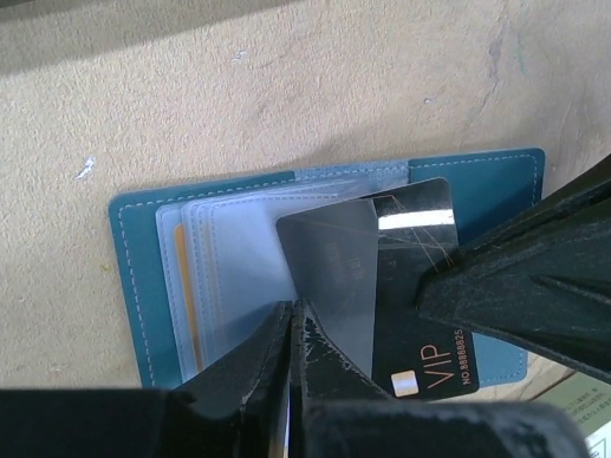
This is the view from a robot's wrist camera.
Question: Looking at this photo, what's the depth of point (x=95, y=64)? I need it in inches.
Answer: about 4.9 in

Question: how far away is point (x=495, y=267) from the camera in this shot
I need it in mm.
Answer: about 136 mm

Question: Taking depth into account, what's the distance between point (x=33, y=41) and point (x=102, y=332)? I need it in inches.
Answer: about 3.3 in

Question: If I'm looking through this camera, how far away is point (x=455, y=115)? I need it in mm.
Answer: about 175 mm

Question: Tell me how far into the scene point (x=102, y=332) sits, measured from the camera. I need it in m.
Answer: about 0.142 m

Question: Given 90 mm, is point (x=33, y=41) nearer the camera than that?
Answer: no

